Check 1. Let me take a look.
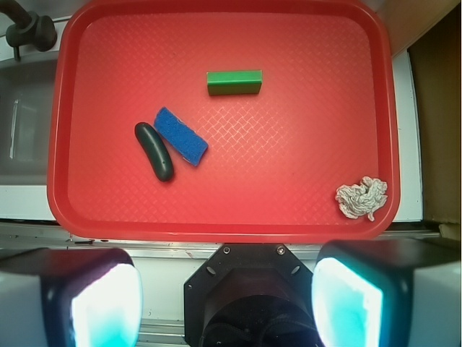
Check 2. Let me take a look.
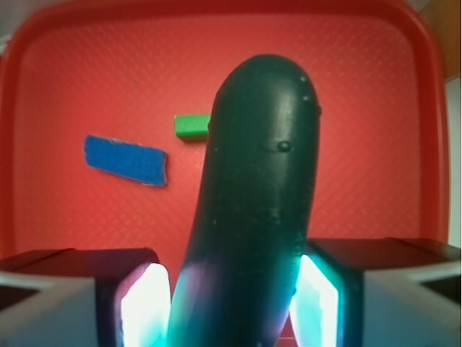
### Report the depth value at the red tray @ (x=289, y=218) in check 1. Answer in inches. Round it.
The depth is 11 inches.

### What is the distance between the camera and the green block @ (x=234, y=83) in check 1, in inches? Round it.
The depth is 10 inches.

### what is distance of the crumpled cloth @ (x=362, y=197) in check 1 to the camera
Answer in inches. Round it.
Maybe 10 inches.

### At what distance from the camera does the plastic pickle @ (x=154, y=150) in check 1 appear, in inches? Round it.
Looks like 11 inches.

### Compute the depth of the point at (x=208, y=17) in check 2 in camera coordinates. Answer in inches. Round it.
Close to 8 inches.

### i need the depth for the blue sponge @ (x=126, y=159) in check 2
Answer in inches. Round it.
The camera is 8 inches from the blue sponge @ (x=126, y=159) in check 2.

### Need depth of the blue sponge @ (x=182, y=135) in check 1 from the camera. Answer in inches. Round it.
Somewhere near 11 inches.

